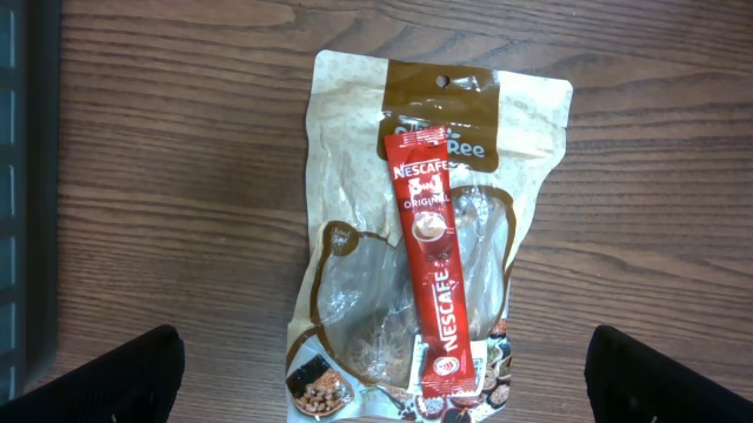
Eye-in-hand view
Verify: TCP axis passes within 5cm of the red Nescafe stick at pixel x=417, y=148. yes
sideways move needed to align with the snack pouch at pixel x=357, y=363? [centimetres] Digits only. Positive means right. -1.2
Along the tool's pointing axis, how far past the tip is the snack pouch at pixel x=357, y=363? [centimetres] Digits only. 9.5
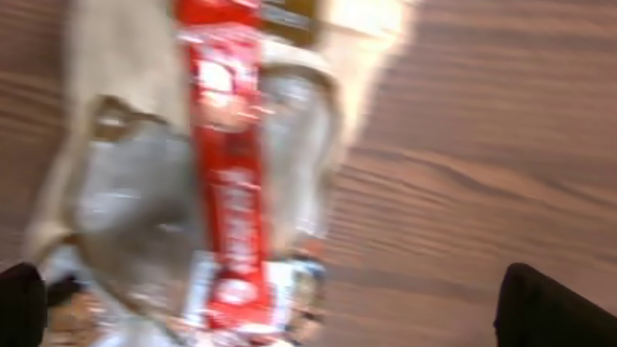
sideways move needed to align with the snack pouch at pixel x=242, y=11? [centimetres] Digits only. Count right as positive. -0.8
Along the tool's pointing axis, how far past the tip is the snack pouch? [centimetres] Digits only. 13.0
